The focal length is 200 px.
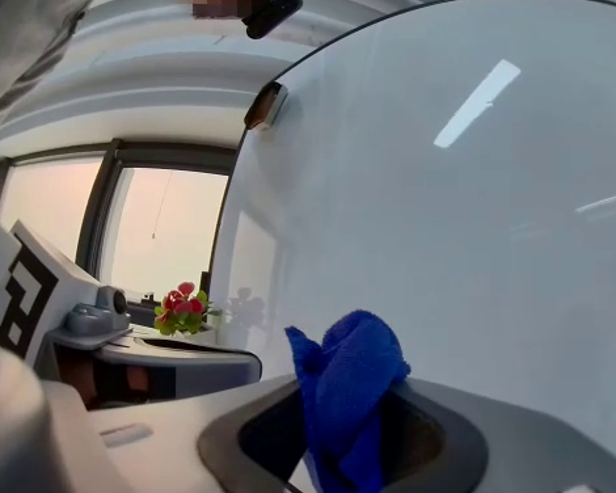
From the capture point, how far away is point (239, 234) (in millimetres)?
385

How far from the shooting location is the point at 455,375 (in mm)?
106

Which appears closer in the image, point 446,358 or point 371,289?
point 446,358

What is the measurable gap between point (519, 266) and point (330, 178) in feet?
0.717

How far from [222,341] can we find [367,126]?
0.442m

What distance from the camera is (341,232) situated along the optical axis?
8.46 inches

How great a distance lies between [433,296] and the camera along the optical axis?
13.6 centimetres

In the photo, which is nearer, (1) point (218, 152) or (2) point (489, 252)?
(2) point (489, 252)

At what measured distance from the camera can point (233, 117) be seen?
2.737 feet

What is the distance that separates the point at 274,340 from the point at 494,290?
25.7 centimetres

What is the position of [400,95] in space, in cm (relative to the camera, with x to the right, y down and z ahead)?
(10.6, -19.5, 20.4)

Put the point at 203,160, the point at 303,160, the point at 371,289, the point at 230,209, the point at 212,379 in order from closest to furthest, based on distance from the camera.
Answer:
the point at 212,379 < the point at 371,289 < the point at 303,160 < the point at 230,209 < the point at 203,160

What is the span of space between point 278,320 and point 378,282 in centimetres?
14.9

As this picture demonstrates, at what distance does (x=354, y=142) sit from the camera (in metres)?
0.234

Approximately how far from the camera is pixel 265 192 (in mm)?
349

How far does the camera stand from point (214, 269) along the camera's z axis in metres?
0.447

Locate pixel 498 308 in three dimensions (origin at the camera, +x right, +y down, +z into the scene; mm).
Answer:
(138, 42, 99)

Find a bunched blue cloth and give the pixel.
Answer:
[346, 380]
